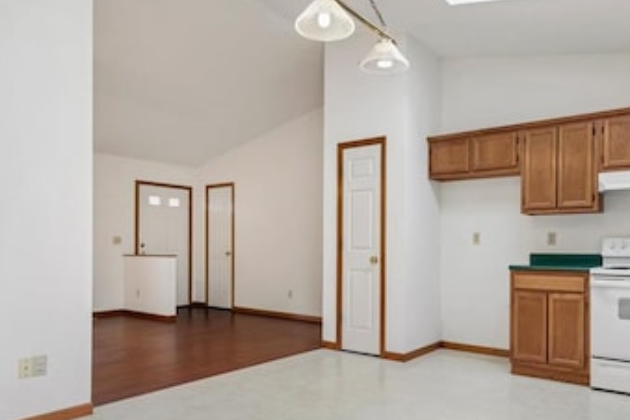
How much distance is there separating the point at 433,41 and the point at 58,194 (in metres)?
3.43

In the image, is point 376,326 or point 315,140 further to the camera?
point 315,140

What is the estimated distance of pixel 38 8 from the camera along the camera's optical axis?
3160mm

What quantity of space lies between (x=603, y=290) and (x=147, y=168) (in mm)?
6793

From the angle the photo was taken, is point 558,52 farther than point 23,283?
Yes

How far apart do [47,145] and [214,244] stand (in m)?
5.45

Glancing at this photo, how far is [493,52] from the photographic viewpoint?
4.71 meters

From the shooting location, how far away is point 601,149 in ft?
12.8

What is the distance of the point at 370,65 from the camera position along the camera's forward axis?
118 inches

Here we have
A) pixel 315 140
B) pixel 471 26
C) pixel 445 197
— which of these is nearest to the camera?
pixel 471 26

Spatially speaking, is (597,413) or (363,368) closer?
(597,413)

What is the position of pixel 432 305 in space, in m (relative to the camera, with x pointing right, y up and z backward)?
(1.21, -0.98, -4.94)

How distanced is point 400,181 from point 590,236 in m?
1.74

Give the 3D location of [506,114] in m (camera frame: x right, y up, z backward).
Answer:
(1.85, 0.90, -4.73)

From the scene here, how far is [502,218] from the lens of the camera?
15.4 ft

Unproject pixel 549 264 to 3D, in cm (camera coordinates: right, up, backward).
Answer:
(213, -50, -432)

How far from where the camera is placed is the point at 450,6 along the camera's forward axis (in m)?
3.91

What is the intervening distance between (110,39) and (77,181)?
2.61m

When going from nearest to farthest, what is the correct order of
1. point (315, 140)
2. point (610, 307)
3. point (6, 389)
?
1. point (6, 389)
2. point (610, 307)
3. point (315, 140)

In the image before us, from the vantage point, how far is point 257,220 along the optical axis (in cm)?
784

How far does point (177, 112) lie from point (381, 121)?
3.31 m

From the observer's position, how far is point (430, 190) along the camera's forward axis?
5012mm

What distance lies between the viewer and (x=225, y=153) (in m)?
8.36
